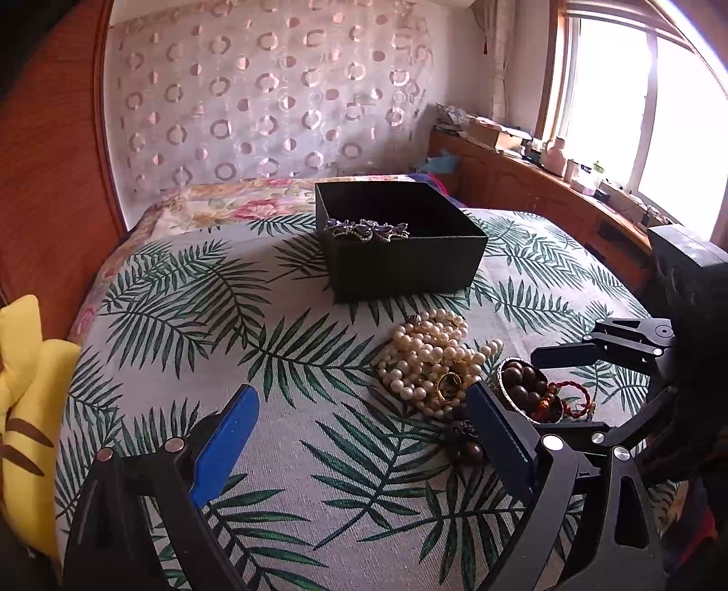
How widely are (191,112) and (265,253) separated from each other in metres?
1.884

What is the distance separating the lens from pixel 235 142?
1512 millimetres

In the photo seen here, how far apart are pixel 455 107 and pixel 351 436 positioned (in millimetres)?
2362

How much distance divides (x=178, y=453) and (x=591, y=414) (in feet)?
0.786

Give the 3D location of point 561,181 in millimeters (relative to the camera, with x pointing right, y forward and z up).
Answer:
(1073, 1112, 694)

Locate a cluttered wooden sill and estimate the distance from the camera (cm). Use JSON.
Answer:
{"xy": [546, 177], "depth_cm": 110.9}

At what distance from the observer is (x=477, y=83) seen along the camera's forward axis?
5.125ft

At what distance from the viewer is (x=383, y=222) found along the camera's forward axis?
0.303m

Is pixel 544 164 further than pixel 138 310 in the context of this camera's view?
Yes

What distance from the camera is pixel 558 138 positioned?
3.608ft

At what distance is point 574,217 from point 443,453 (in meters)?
1.419

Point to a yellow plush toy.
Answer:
[27,409]

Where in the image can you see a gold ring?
(448, 386)

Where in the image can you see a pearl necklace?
(432, 359)

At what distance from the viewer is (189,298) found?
8.35 inches

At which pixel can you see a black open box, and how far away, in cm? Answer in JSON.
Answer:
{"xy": [400, 241], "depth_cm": 19.1}

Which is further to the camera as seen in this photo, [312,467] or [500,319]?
[500,319]

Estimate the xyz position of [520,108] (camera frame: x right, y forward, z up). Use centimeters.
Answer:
(115.6, 141.1, 147.4)

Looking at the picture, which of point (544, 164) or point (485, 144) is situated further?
point (485, 144)

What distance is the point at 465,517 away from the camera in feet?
0.361

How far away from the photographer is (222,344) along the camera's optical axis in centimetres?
18.1

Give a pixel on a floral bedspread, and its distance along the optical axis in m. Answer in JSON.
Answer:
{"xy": [218, 204], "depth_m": 1.014}

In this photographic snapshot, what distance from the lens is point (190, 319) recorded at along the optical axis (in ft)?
0.638
